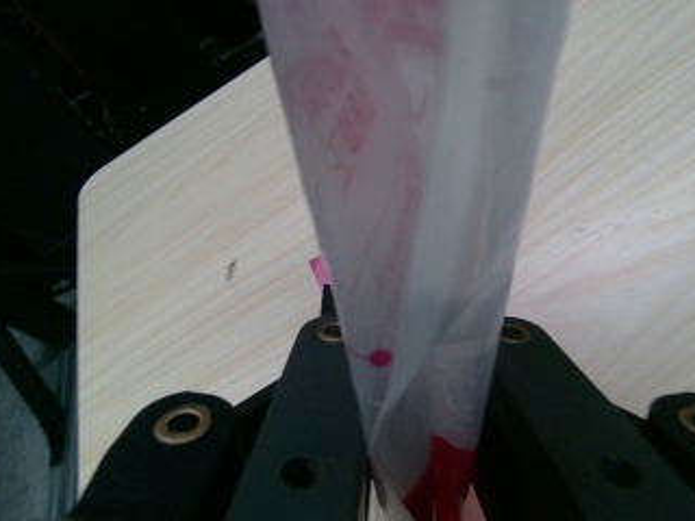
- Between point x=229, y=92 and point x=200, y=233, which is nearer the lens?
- point x=200, y=233
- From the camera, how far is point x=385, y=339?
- 61 mm
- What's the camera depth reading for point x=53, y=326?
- 1225 mm
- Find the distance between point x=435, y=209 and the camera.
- 56 mm
